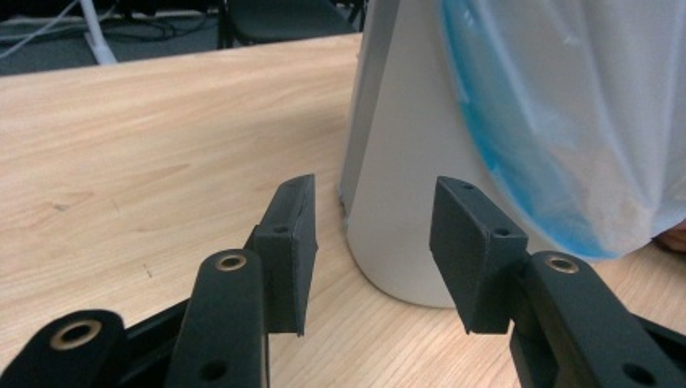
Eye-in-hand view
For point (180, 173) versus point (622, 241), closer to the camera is point (622, 241).
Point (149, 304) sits 0.209 m from the camera.
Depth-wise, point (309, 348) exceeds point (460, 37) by 0.079 m.
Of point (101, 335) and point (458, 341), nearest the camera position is point (101, 335).
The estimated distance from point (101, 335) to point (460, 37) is 0.136 m.
